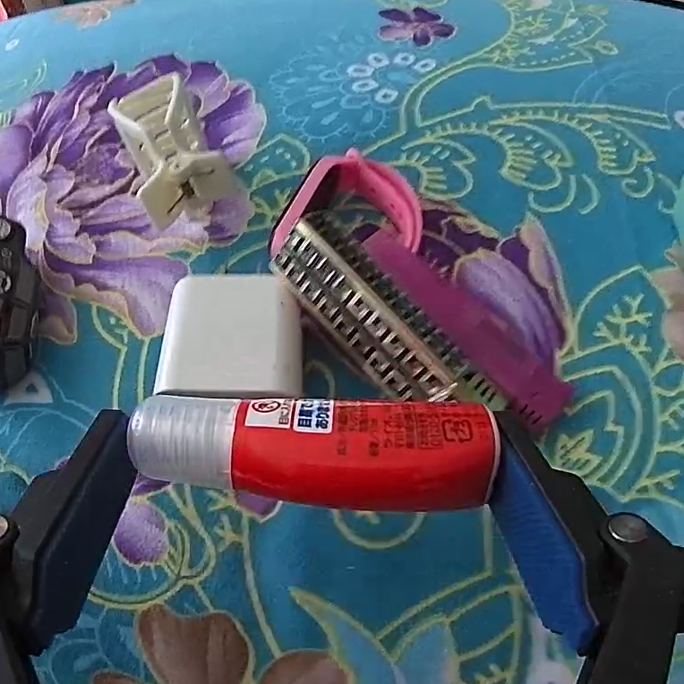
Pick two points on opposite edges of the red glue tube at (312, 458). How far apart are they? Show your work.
Actual size: about 2.1 cm
Endpoints: (311, 506), (315, 399)
Size in the image = sqrt((315 - 311)^2 + (506 - 399)^2) = 107 px
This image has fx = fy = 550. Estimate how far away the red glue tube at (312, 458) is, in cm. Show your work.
Distance from the camera = focal length * actual size / size in the image = 550 * 2.1 / 107 = 10.8 cm
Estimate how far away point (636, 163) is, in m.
0.20
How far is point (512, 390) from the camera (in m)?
0.14
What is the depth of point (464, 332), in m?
0.15
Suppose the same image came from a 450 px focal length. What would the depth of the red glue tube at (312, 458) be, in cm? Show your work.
Distance from the camera = focal length * actual size / size in the image = 450 * 2.1 / 107 = 8.8 cm
